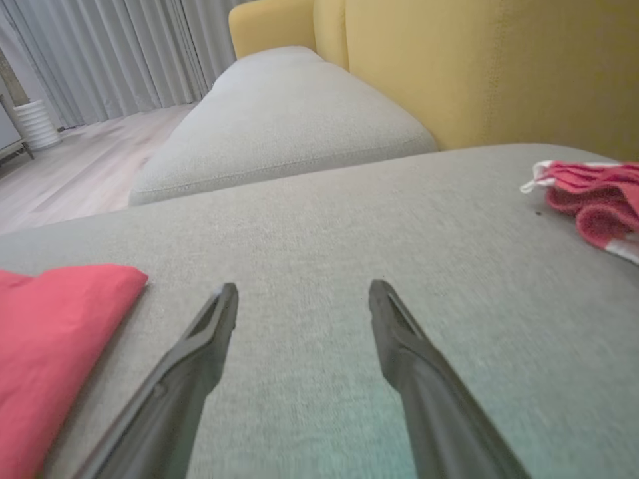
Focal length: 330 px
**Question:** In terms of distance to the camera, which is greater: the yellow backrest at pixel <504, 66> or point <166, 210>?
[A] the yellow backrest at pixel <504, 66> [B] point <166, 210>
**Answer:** [A] the yellow backrest at pixel <504, 66>

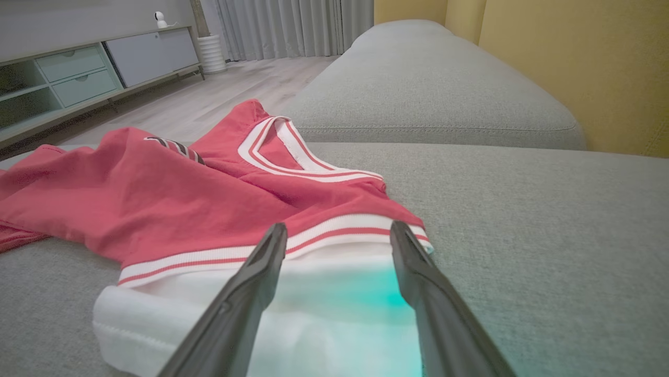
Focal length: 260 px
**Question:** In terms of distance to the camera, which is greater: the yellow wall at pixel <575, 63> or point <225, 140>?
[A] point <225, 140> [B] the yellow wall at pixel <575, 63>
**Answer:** [B] the yellow wall at pixel <575, 63>

